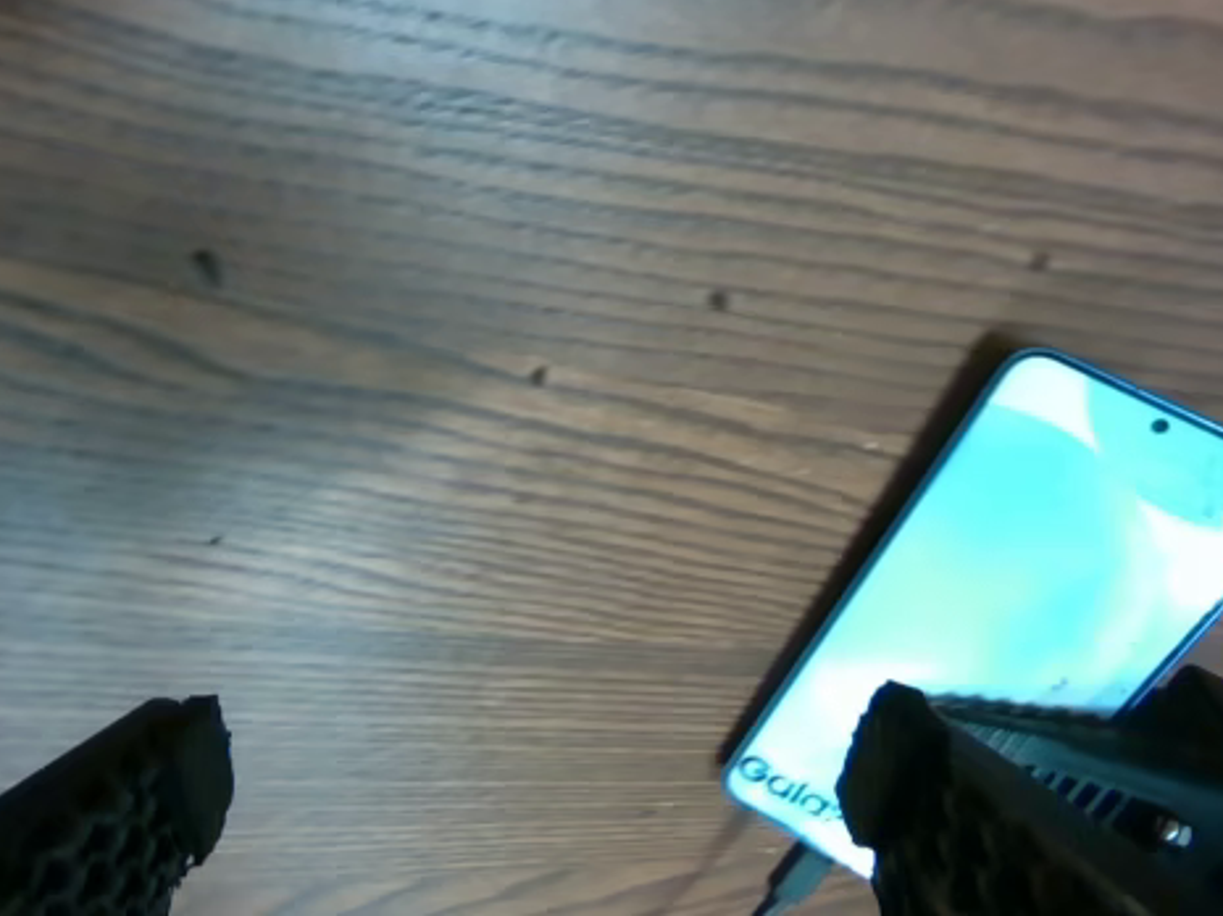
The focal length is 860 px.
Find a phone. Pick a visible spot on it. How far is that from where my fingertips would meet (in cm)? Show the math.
Where the fingertips would meet: at (498, 747), depth ~ 9.5 cm
Phone: at (1098, 517), depth ~ 21.6 cm
Ahead = object depth - fingertip depth = 21.6 - 9.5 = 12.1 cm
Right of the fingertips ~ 15.1 cm
Down from the fingertips ~ -1.5 cm
Straight-line distance = sqrt(ahead**2 + right**2 + down**2) = sqrt(12.1**2 + 15.1**2 + (-1.5)**2) = 19.4 cm
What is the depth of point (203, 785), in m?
0.090
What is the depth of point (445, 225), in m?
0.159
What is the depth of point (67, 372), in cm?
15.0
